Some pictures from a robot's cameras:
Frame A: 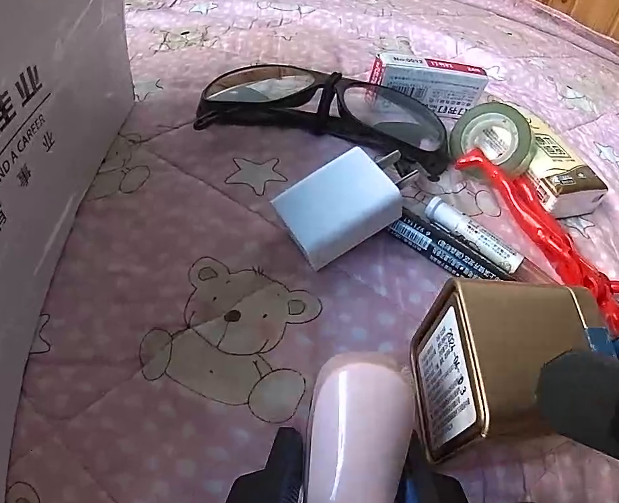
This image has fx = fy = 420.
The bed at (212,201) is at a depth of 7.2 in.
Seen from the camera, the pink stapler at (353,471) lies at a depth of 3.2 in.
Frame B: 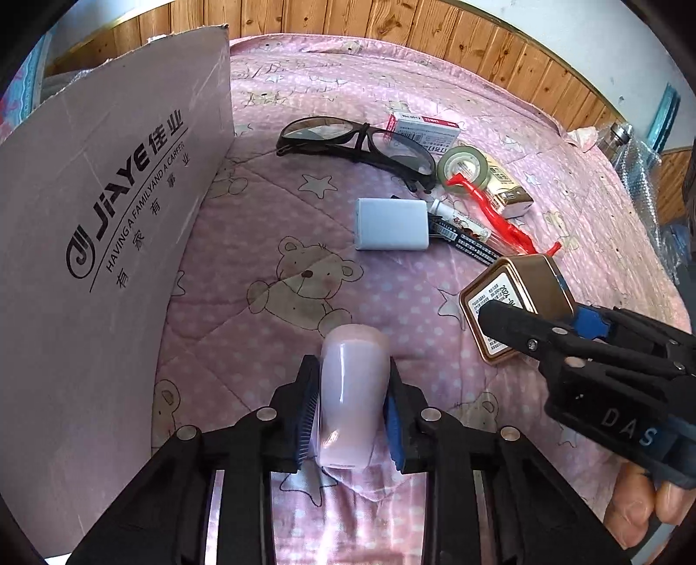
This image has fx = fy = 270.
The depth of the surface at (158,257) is 4.5 in.
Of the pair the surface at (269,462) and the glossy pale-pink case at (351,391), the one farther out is the glossy pale-pink case at (351,391).
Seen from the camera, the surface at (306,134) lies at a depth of 7.8 in.
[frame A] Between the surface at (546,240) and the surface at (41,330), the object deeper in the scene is the surface at (546,240).
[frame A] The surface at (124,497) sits 4.0 in from the camera.
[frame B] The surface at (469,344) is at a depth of 5.7 in.
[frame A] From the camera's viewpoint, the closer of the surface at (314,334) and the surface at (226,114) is the surface at (314,334).
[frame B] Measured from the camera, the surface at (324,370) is 3.5 in away.
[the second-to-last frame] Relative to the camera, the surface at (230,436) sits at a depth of 4.6 in.
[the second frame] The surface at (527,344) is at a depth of 3.7 in.
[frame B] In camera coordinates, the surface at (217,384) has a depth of 4.5 in.
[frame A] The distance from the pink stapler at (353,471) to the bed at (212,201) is 5.3 in.
